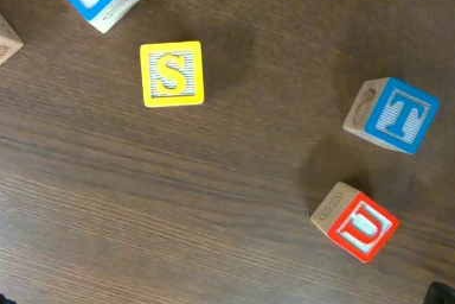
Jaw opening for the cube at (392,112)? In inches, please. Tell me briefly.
Around 1.6 inches across.

